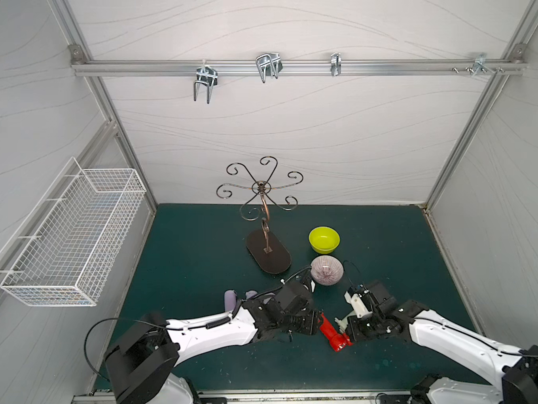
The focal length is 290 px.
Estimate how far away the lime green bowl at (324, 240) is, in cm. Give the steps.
Edges: (309, 240), (339, 240)
Physical size ≈ 11.4 cm
Size in the image = 339 − 309 = 30 px
Distance from the camera = focal length × physical size ÷ size in the image = 290 × 11.4 ÷ 30 = 110.2 cm
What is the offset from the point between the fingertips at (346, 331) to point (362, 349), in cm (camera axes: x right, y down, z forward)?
4.7, 5.2, -0.1
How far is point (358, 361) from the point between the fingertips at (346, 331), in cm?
9.2
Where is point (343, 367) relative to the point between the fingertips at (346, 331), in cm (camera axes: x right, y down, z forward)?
-1.4, 9.4, -3.0
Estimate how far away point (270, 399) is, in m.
0.782
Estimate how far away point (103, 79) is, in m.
0.865
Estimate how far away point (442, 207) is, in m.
1.210
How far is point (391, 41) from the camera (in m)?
0.791
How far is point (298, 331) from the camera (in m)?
0.731
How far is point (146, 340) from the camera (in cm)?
45.2
